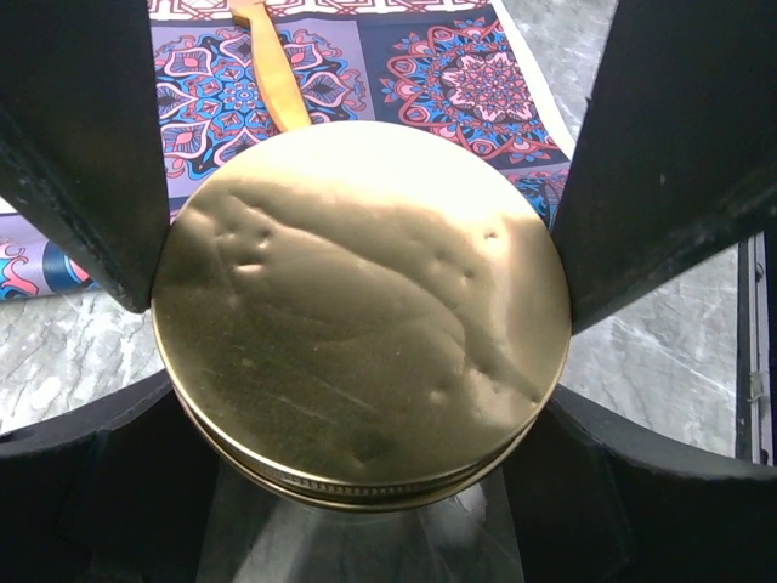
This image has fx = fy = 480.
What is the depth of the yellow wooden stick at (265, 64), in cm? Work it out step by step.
Actual span ≈ 1.6 cm
Opposite edges: (253, 69), (285, 57)
Span in pixels = sqrt((285 - 253)^2 + (69 - 57)^2) = 34 px
Distance from the camera = focal length * actual span / span in pixels = 480 * 1.6 / 34 = 22.6 cm
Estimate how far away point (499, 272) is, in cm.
9.3
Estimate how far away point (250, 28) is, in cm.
23.6
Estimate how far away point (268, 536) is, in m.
0.129
